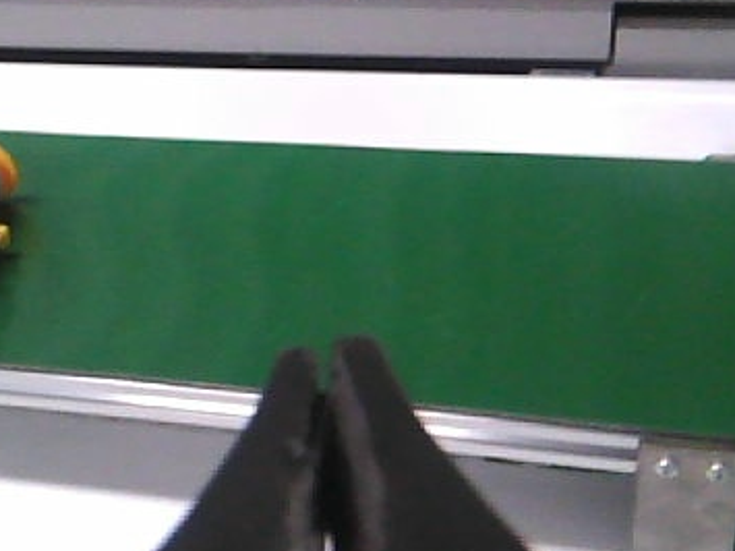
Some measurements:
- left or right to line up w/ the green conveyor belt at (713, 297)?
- right
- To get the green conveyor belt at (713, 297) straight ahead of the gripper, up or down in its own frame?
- down
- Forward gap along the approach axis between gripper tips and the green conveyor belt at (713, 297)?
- 0.240m
